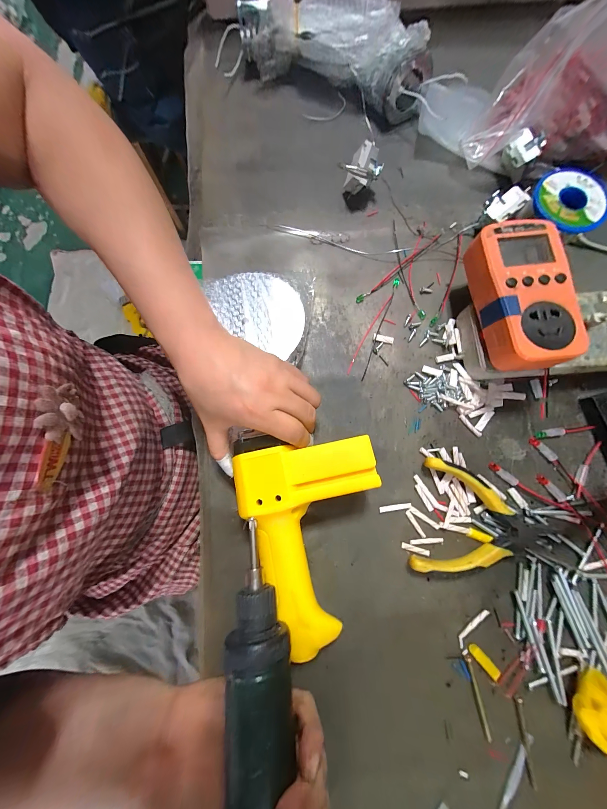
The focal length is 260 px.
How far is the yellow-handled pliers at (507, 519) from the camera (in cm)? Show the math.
Opposite edges: (409, 566), (567, 566)
Physical size across the view: about 14.2 cm
Size in pixels = 567 - 409 = 158 px
Depth = focal length * physical size / size in pixels = 260 * 14.2 / 158 = 23.4 cm
